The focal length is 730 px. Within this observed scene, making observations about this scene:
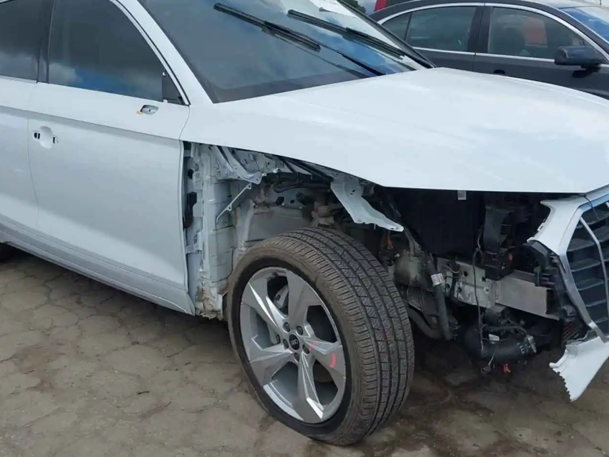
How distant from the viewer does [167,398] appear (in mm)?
3224

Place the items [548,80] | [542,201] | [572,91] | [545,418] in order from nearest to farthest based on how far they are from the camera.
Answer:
[542,201] → [545,418] → [572,91] → [548,80]

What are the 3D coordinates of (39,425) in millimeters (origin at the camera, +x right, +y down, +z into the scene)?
(-1093, 810, 3076)

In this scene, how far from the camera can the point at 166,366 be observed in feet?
11.5

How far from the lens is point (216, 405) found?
3.16 metres

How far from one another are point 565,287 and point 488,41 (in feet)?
13.7

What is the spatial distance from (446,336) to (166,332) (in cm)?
166

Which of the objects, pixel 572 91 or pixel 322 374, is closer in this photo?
pixel 322 374

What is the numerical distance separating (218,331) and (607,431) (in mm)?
1910

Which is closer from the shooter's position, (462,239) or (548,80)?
(462,239)

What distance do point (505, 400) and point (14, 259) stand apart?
11.3ft

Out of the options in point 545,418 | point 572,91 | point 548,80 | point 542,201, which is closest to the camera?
point 542,201

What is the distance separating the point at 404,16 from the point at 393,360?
484 centimetres

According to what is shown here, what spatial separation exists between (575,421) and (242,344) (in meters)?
1.36

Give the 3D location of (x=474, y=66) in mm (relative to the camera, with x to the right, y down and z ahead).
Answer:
(1431, -1367, 6086)

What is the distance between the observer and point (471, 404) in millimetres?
3070

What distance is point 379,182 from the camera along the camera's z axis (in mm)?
2387

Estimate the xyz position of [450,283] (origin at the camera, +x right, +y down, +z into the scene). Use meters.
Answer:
(0.54, 0.20, 2.72)

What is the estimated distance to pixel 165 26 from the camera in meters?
3.17

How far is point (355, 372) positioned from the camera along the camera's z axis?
255cm

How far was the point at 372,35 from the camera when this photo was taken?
3921mm

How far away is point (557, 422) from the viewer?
9.60 feet

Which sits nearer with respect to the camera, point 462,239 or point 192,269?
point 462,239
